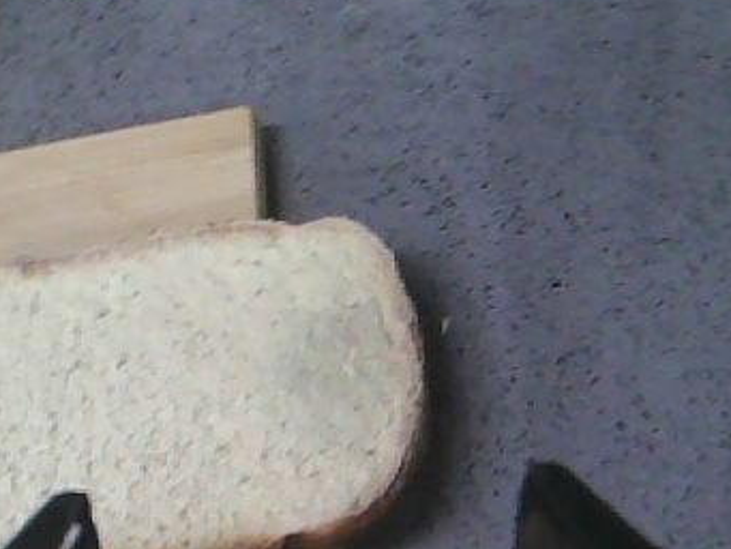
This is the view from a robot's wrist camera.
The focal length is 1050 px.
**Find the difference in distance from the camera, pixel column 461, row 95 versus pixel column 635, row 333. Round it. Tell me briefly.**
By about 6 cm.

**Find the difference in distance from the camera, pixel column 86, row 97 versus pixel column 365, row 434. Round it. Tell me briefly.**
By about 14 cm.

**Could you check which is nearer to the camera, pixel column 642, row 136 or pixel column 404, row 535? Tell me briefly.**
Pixel column 404, row 535 sits closer.

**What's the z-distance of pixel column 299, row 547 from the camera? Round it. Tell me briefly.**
Its depth is about 26 cm.

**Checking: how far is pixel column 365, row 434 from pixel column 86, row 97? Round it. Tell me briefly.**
roughly 21 cm

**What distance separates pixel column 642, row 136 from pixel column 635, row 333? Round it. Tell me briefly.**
About 8 cm.

